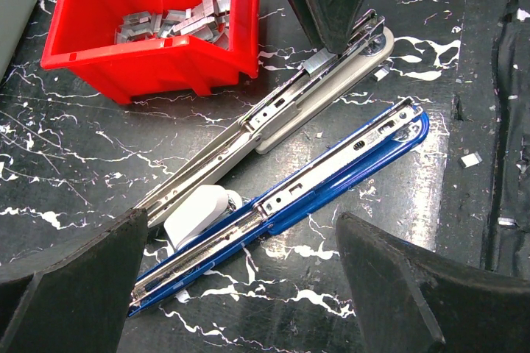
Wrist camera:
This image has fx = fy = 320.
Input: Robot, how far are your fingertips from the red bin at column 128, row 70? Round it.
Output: 20 cm
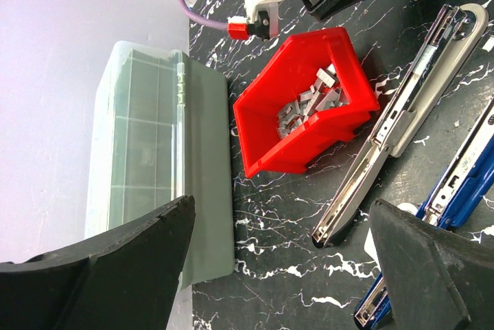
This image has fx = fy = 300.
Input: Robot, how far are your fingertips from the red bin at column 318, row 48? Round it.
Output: 27 cm
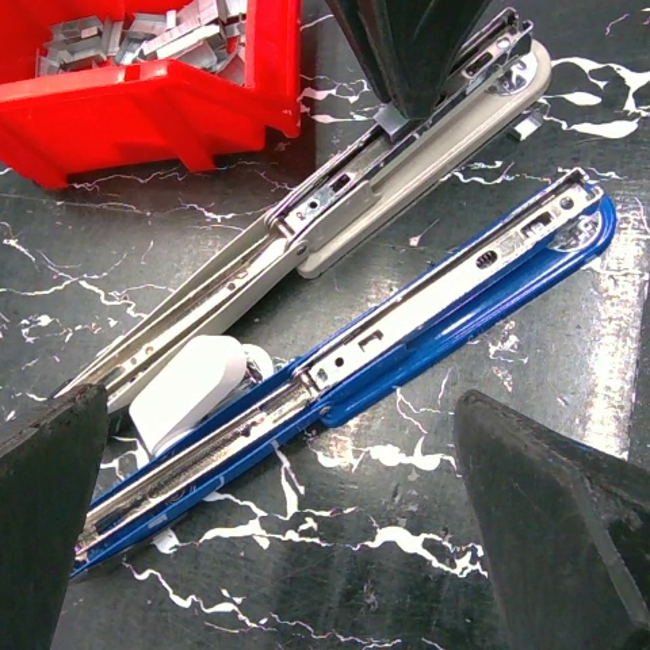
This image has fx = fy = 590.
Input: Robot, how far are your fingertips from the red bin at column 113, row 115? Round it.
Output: 18 cm
